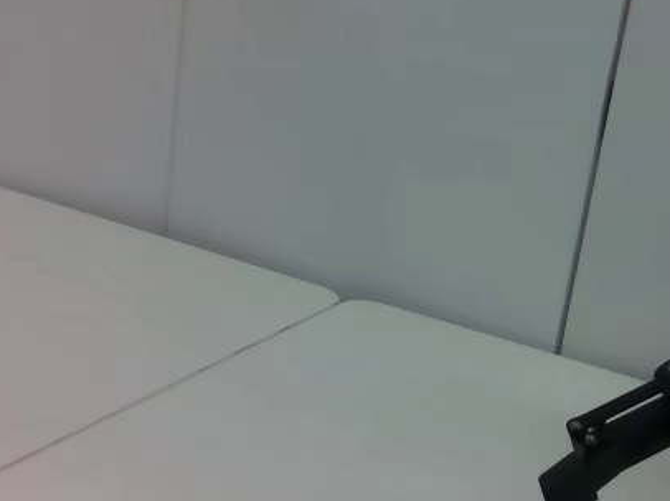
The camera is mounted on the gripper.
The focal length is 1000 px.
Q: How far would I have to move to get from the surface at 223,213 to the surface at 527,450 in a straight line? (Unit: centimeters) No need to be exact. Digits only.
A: 41
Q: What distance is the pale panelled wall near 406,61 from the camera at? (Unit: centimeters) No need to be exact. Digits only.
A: 82
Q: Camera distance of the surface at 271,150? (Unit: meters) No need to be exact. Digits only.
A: 0.89
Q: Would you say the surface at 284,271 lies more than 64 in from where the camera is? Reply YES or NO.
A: NO
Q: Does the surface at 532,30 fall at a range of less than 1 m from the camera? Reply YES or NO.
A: YES
